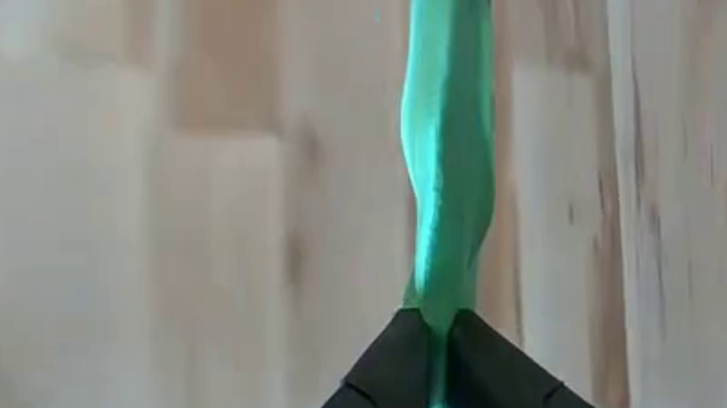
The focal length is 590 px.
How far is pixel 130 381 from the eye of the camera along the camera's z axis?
185mm

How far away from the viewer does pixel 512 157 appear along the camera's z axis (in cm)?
22.4

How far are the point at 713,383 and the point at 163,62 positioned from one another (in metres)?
0.242

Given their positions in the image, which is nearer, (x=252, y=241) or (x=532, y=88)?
(x=252, y=241)

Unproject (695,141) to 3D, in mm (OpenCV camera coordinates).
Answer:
(139, -26, 243)

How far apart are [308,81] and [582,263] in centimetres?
12.3

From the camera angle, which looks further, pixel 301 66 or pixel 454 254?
pixel 301 66

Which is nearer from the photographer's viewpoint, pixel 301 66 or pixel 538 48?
pixel 301 66

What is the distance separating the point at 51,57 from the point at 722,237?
0.855 feet

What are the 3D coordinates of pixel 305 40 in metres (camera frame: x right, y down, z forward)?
(-0.020, -0.057, 0.213)

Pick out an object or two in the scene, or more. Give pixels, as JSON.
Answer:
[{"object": "red tulip", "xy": [447, 179]}]

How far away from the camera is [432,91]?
10.0cm

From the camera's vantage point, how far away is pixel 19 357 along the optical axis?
180 mm

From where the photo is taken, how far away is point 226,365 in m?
0.192

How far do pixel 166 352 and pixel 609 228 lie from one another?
169mm

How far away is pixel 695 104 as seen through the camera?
0.245 metres

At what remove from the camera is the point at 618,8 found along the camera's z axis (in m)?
0.243

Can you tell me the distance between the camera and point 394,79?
218mm
